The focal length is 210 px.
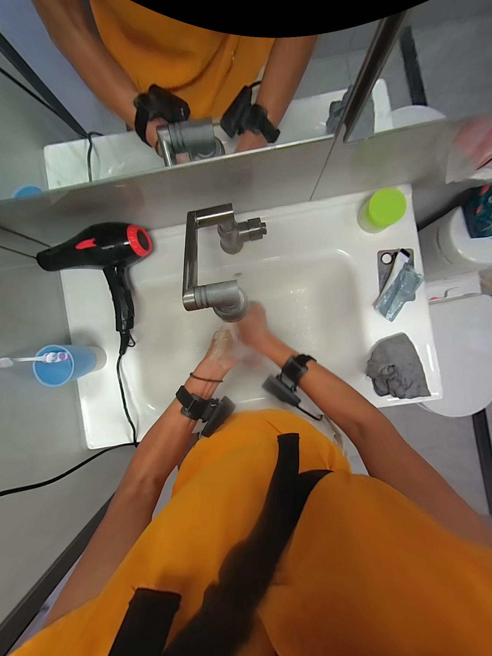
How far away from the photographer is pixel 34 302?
17.25 inches

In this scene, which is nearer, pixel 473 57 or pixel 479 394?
pixel 479 394

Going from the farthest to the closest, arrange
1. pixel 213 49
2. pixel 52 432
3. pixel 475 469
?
1. pixel 475 469
2. pixel 52 432
3. pixel 213 49

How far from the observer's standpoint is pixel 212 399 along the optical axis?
1.235ft

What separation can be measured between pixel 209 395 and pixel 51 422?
34.2 cm

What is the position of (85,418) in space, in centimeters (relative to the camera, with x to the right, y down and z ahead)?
(-36.2, 20.4, 48.1)

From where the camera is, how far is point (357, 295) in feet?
1.594

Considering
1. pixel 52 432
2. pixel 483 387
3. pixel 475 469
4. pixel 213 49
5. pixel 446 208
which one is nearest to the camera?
pixel 213 49

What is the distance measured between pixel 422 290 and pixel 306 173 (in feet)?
1.144

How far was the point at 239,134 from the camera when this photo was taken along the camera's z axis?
40.7cm

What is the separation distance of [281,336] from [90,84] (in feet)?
2.011

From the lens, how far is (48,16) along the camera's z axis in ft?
0.924

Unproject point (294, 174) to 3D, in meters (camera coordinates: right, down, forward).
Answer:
(0.097, -0.308, 0.430)

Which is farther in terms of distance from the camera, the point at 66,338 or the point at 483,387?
the point at 483,387

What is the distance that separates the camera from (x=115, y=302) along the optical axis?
44.7 centimetres

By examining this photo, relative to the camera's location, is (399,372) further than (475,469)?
No

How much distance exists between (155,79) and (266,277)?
0.420 meters

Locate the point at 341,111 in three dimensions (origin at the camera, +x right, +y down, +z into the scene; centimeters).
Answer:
(16.3, -37.3, 36.7)

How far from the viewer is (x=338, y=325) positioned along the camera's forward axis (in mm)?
544

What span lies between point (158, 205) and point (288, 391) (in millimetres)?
462

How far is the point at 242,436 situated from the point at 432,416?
4.550 ft

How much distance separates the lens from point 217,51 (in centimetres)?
33.6

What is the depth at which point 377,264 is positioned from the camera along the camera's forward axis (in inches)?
18.55
